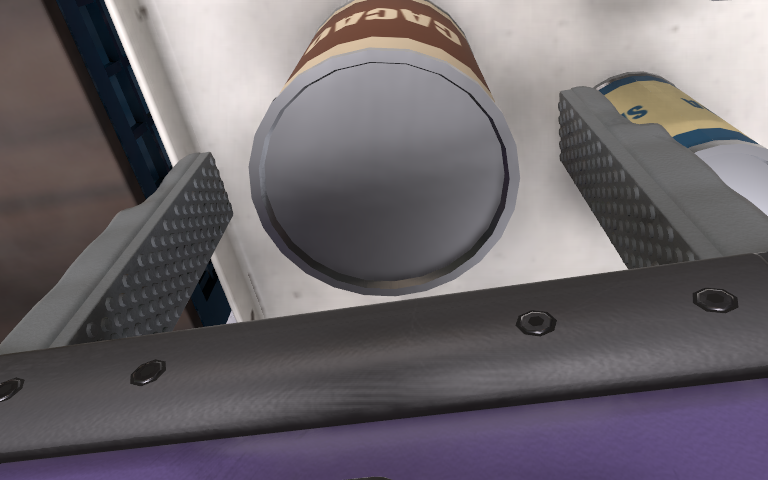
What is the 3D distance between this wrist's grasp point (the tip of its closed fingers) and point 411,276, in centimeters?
4.0

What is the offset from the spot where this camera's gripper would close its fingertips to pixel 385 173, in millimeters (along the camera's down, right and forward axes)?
(7, 0, -16)

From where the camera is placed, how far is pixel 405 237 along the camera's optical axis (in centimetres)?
17.9

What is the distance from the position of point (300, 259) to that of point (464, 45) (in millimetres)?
99

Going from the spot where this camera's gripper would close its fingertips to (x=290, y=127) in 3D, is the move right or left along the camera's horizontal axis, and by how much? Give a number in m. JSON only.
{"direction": "left", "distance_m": 0.027}

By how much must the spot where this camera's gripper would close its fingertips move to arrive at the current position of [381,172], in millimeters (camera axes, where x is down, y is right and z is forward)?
(7, -1, -16)

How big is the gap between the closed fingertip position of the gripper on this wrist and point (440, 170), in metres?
0.024

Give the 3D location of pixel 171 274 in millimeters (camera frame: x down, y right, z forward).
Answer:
(9, -55, 146)

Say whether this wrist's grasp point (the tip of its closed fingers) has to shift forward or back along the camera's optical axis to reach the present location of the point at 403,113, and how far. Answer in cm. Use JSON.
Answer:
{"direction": "back", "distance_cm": 2.5}

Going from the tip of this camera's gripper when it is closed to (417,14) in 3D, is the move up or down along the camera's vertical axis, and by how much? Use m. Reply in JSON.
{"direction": "up", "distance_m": 0.054}

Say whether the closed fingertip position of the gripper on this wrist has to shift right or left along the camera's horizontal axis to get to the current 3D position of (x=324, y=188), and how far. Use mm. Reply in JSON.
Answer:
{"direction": "left", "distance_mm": 19}

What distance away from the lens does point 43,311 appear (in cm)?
11.4

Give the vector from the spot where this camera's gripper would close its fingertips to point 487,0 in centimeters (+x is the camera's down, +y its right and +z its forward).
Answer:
(-7.5, 4.4, 5.8)

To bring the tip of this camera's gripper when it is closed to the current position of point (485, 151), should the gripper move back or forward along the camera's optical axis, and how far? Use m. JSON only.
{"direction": "back", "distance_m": 0.020}

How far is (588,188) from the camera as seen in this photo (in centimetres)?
15.3

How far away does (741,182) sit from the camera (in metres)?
0.191

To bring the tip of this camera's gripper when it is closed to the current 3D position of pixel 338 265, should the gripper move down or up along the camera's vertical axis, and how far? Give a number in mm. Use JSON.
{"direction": "down", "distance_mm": 36}

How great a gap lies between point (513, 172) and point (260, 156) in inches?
2.89

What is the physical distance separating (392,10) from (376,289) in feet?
0.327

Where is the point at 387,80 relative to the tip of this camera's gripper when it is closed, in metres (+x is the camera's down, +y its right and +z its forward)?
(-0.016, 0.000, -0.030)
